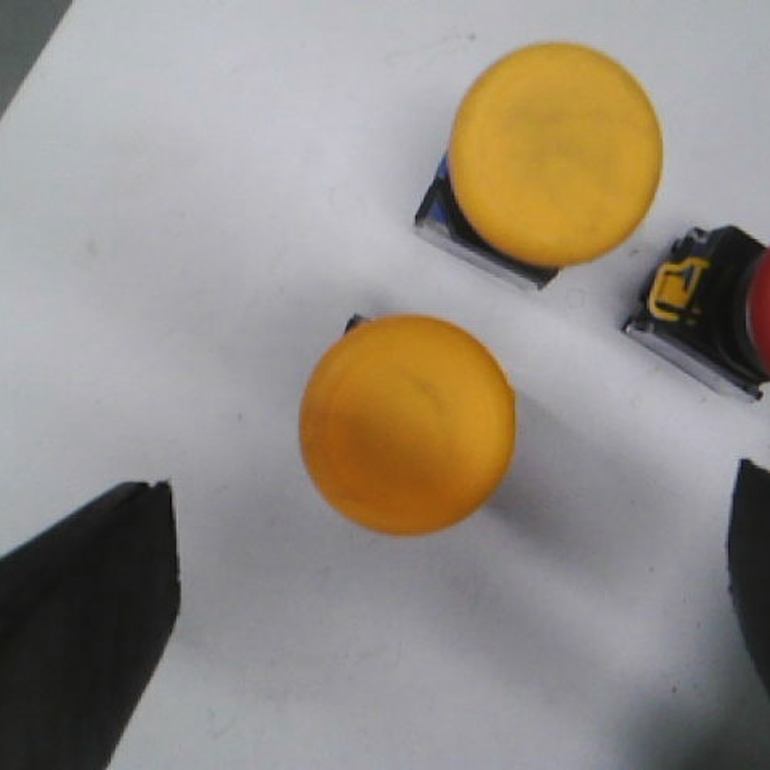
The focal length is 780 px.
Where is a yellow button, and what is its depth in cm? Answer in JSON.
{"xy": [555, 140], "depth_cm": 13.8}
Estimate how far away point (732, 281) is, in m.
0.17
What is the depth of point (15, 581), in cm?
7.1
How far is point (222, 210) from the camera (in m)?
0.21
